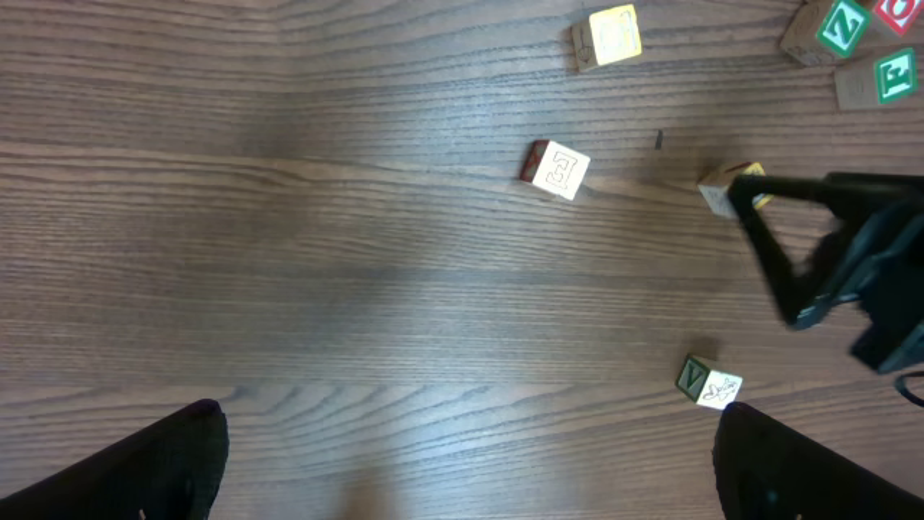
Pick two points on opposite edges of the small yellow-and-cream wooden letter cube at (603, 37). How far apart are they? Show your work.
Physical span ≈ 3.8 cm
Edge pixels: (575, 45), (637, 29)
Span in the image = sqrt((637 - 575)^2 + (45 - 29)^2) = 64 px
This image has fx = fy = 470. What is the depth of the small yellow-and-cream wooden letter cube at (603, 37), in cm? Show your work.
Depth = focal length * physical span / span in the image = 470 * 3.8 / 64 = 27.9 cm
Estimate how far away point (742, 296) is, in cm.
37.8
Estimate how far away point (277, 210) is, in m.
0.310
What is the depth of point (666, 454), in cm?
40.5
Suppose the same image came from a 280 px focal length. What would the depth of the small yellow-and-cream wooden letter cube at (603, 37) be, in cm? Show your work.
Depth = focal length * physical span / span in the image = 280 * 3.8 / 64 = 16.6 cm
